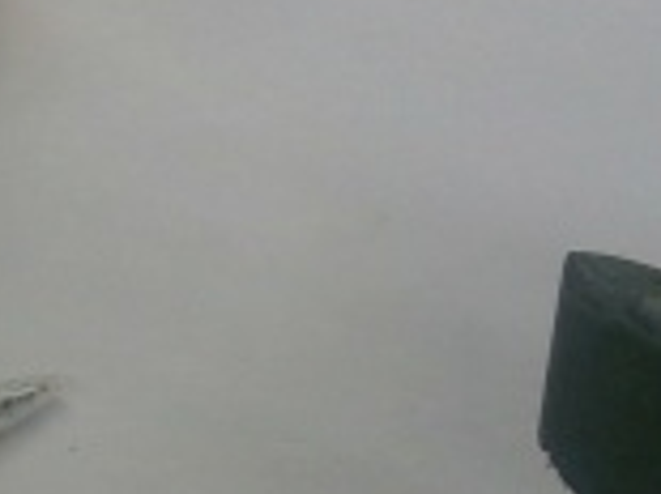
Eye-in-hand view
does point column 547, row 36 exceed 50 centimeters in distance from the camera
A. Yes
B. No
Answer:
B.
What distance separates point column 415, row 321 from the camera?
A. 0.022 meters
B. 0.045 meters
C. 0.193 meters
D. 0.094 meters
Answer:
C.
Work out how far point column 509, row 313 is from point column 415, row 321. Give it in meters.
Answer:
0.019 meters
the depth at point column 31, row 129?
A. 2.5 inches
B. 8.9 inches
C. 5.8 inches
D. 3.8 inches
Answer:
B.
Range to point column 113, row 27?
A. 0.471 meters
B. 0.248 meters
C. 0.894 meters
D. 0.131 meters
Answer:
B.
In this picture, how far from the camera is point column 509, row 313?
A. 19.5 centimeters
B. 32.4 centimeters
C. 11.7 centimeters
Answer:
A.
